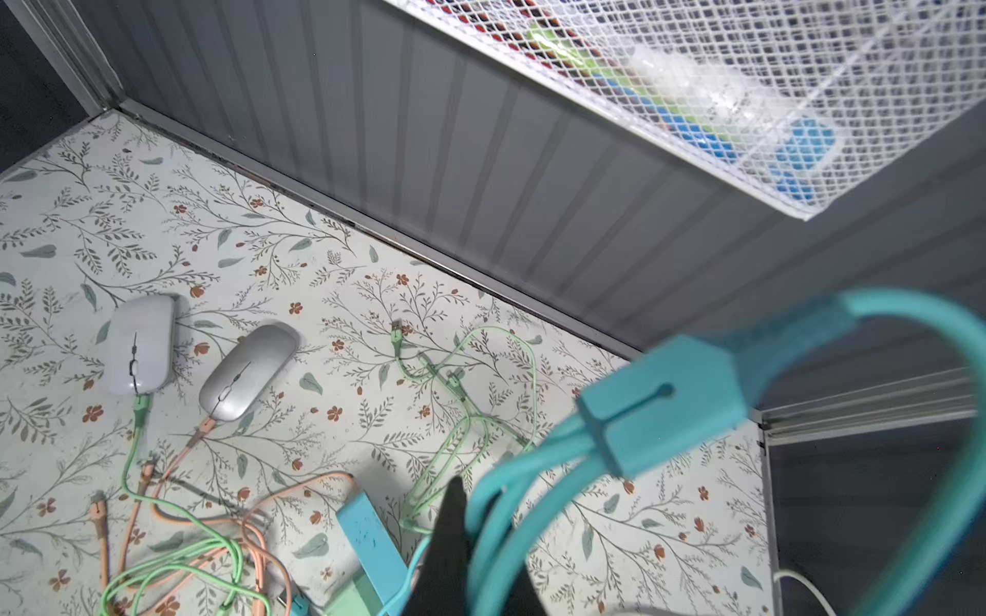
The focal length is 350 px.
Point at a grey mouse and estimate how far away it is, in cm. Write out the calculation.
Position in the image: (238, 381)
Opposite edges: (229, 353), (266, 385)
Apparent span = √((266 - 229)² + (385 - 353)²) = 49 px
Physical span ≈ 5.5 cm
Distance from the camera = focal length × physical span / apparent span = 350 × 5.5 / 49 = 39.3 cm
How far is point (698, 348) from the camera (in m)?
0.07
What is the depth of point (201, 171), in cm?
50.7
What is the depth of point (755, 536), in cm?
47.8
